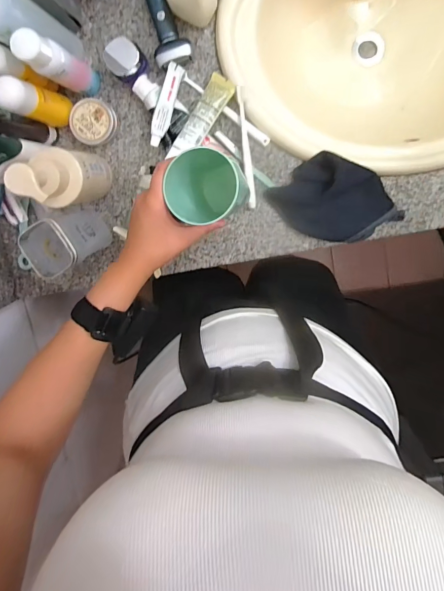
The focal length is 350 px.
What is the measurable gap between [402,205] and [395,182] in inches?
1.48

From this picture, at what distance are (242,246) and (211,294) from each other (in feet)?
0.63

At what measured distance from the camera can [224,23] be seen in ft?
1.45

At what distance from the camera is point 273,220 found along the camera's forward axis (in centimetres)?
55.8

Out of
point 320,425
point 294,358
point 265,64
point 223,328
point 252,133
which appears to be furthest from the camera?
point 265,64

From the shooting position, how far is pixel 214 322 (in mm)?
460

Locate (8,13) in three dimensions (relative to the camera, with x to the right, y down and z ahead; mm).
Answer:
(-237, -310, 326)

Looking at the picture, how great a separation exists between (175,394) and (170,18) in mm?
501

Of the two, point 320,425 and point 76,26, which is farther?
point 76,26

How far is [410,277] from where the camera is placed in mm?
1357

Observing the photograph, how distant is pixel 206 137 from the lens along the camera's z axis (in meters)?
0.50

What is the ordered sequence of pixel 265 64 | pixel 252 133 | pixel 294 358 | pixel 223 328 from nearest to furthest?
pixel 294 358 → pixel 223 328 → pixel 252 133 → pixel 265 64

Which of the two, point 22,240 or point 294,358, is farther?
point 22,240

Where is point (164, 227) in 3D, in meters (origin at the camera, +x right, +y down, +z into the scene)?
(-0.066, -0.082, 0.398)

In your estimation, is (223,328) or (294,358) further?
(223,328)

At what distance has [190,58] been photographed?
1.502 feet

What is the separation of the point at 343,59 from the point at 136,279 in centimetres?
56.6

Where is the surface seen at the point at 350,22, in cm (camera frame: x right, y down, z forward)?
(23.5, -49.3, 54.7)

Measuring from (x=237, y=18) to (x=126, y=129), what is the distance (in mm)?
238

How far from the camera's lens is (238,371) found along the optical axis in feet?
1.29

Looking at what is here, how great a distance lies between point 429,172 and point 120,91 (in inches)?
19.48

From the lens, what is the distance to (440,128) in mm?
581

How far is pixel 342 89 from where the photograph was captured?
0.62 metres
